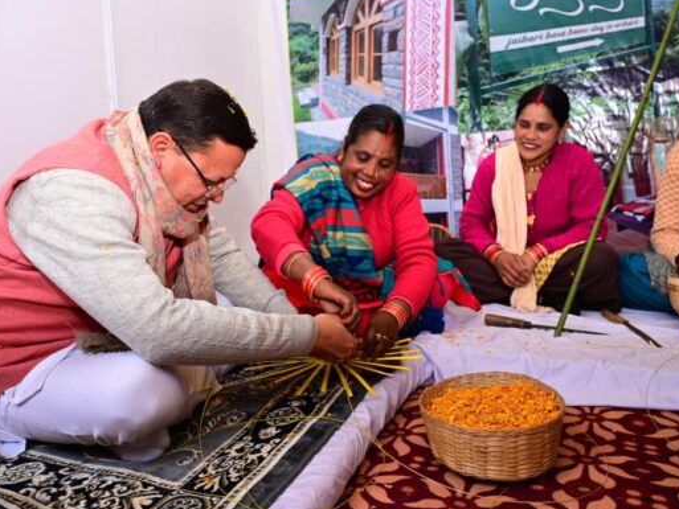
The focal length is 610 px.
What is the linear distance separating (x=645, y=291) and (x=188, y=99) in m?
2.68

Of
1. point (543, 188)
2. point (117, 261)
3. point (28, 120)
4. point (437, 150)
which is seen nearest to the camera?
point (117, 261)

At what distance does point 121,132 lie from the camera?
1.65m

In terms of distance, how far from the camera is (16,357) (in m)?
1.69

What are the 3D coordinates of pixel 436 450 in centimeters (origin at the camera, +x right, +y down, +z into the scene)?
(27, 55, 174)

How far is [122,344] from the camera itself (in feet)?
5.73

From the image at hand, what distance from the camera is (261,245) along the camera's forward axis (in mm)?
2574

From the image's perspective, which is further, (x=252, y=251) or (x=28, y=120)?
(x=252, y=251)

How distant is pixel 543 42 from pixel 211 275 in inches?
118

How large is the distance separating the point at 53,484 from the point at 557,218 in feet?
9.34

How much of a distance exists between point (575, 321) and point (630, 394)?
813 mm

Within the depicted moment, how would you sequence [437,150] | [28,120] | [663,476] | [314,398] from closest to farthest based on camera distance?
[663,476], [314,398], [28,120], [437,150]

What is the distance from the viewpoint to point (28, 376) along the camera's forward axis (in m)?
1.68

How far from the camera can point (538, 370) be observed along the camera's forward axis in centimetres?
243

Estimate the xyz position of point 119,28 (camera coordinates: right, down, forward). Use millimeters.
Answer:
(-1206, -1242, 3340)

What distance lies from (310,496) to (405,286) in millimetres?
1200

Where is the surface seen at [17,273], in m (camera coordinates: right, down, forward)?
(-0.85, 0.05, 1.60)

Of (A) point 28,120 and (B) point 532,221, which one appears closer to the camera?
(A) point 28,120

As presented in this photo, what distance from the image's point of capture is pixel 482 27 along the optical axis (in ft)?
13.4

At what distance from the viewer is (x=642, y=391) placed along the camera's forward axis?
223 cm

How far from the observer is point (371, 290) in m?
2.82

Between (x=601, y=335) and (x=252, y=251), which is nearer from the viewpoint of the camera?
(x=601, y=335)

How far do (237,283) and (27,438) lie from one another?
2.71 ft
